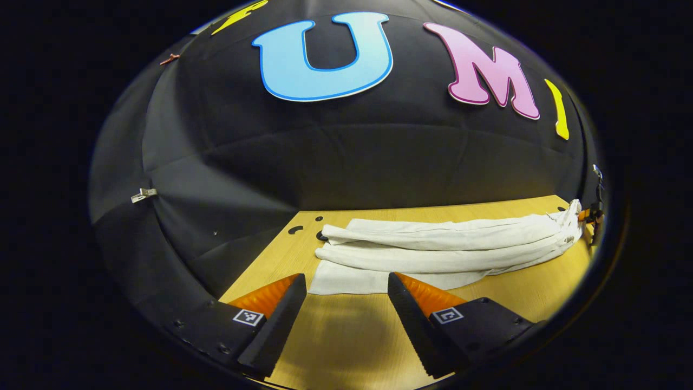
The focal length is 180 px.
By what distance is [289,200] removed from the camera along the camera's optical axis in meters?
0.508

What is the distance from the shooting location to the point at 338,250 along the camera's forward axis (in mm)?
351

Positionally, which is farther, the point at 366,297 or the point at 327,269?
the point at 327,269

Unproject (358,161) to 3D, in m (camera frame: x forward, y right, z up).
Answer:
(0.390, 0.028, 0.097)

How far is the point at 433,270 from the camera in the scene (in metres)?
0.250

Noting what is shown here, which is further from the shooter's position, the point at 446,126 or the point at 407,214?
the point at 407,214

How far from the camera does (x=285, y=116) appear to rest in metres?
0.326

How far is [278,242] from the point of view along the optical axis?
404 mm

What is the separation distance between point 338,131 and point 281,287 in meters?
0.335

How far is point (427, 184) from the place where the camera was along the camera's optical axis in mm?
411

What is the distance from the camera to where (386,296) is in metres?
0.227

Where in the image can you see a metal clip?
[139,195]

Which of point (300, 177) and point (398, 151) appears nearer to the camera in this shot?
point (398, 151)

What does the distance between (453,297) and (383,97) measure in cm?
36.2

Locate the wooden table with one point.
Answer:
(346, 336)

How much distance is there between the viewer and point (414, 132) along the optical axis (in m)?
0.324

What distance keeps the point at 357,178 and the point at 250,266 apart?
0.351m

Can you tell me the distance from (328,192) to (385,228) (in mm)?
189

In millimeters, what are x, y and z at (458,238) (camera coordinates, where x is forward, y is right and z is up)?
(311, 244, -99)
